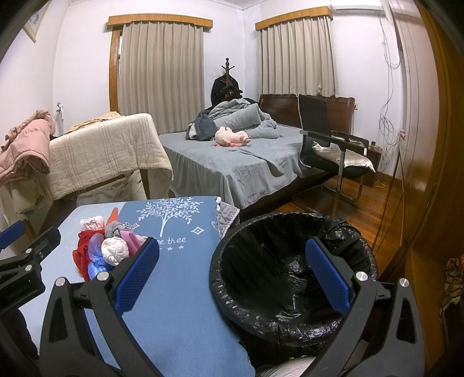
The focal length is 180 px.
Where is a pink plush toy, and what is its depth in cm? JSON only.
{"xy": [226, 138], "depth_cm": 136.3}
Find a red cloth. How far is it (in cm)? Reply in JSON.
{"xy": [86, 236], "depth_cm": 33.0}
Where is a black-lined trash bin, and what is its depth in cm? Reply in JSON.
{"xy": [264, 287], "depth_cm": 37.4}
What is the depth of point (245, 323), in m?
0.194
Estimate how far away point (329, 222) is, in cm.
39.0
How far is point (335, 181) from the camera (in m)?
1.830
